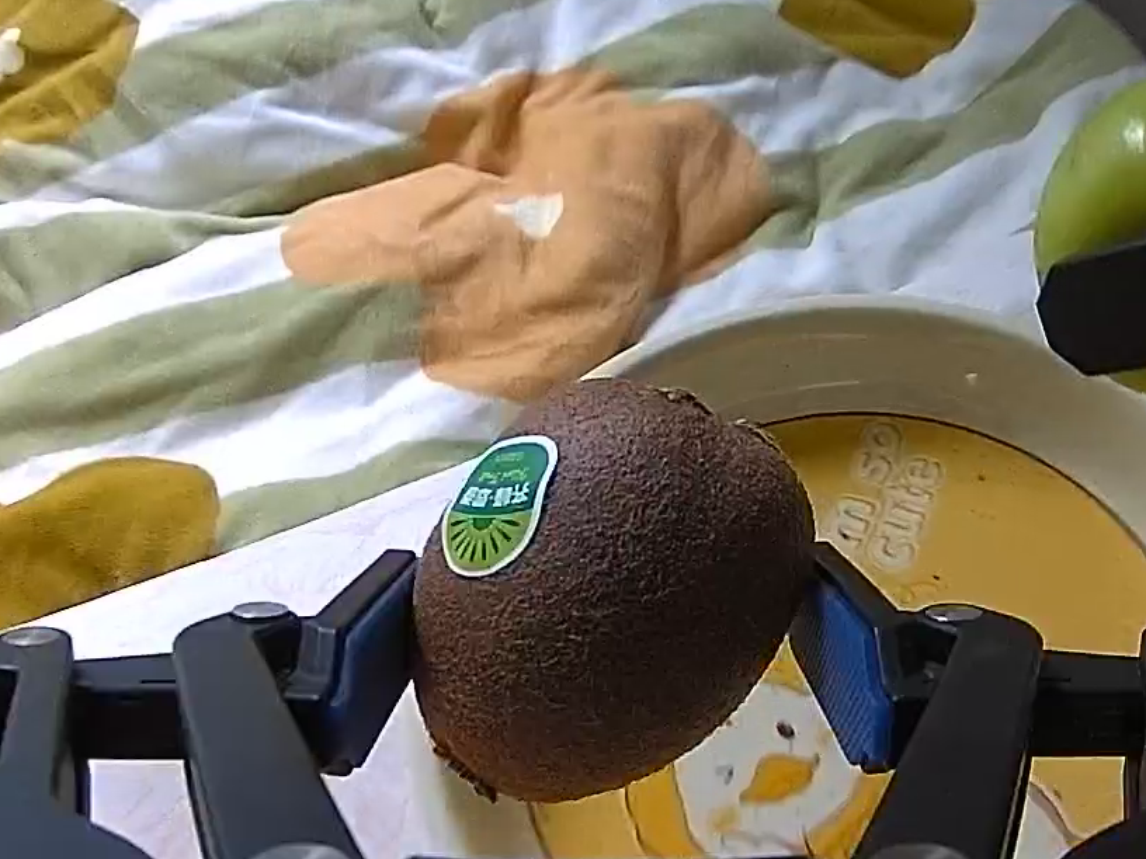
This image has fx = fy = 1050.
If the cream plate @ column 964, row 364 were picked up and set down at the kiwi, it would have traveled across the image to the left.
Pushing the kiwi to the cream plate @ column 964, row 364 moves it, in depth from the camera, farther
In image terms, the vertical direction the kiwi must move to reach the cream plate @ column 964, row 364 is up.
